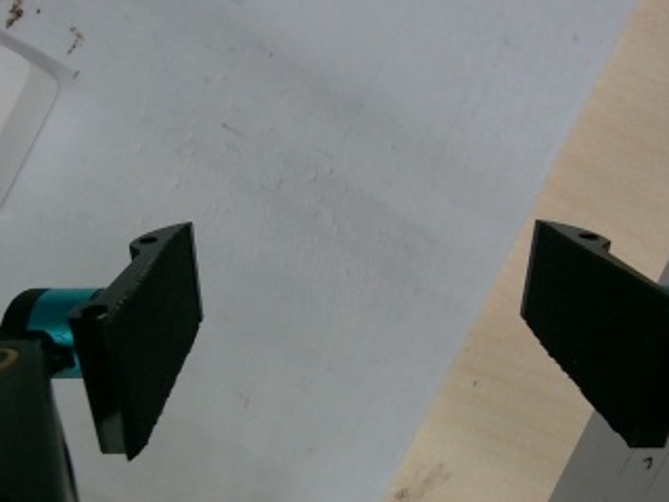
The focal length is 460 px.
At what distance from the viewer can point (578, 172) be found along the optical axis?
0.290 m

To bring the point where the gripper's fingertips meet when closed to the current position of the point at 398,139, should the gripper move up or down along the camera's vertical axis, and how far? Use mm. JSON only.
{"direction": "up", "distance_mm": 73}

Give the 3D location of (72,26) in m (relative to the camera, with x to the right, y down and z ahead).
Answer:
(-0.141, -0.121, 0.237)

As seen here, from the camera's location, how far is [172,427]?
25.4 centimetres

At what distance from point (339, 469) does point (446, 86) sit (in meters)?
0.233

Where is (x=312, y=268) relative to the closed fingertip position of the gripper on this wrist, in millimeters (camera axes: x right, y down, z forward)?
(-17, 2, 149)

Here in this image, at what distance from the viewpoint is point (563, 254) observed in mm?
100

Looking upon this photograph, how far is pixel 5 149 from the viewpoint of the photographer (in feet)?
0.711

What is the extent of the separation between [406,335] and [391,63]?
0.158m

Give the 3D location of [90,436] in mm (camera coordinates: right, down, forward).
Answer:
(-137, 104, 248)

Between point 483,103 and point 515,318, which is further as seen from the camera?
point 515,318

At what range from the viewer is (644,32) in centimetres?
29.0

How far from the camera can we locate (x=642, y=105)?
0.962 ft

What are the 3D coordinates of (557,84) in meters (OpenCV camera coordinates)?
(0.131, -0.098, 0.273)

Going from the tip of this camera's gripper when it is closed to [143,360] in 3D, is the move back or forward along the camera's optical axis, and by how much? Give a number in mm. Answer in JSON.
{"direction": "back", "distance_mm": 34}

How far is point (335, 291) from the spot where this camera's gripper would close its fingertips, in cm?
15.2

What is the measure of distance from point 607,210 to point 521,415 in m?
0.143

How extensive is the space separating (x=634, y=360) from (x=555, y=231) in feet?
0.106

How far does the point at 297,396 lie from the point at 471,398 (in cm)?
11.3

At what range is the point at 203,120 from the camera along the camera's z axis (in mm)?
249

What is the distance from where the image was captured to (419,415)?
27.3cm

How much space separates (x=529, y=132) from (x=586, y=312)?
0.683 feet

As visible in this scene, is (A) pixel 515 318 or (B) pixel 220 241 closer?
(B) pixel 220 241

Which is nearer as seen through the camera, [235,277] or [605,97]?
[235,277]

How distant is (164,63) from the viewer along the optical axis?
24.5 centimetres
